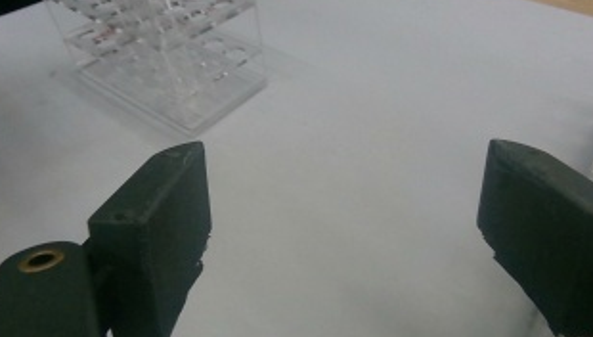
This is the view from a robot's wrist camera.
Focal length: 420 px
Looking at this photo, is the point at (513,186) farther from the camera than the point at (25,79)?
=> no
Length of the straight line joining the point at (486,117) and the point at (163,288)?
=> approx. 278 millimetres
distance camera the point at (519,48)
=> approx. 354 millimetres
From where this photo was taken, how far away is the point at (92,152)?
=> approx. 297 millimetres
